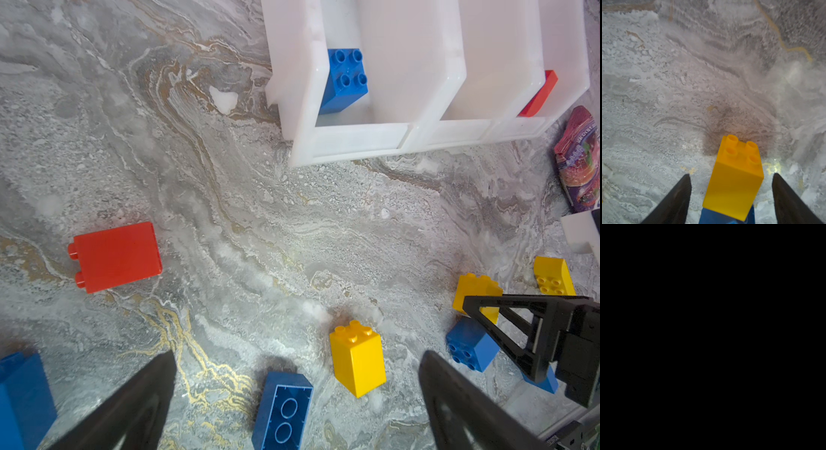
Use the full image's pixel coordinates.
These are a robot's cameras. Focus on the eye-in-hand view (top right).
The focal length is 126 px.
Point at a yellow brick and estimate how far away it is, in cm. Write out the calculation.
Location: (736, 180)
Opposite edges: (712, 170), (760, 185)
Size in pixels = sqrt((760 - 712)**2 + (185 - 170)**2) = 50 px
Actual size ~ 3.2 cm
Depth = focal length * actual size / size in pixels = 126 * 3.2 / 50 = 8.1 cm
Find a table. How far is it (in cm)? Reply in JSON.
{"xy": [647, 96], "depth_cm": 10.5}
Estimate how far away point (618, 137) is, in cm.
11.8
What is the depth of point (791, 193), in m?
0.07
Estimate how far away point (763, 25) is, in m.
0.08
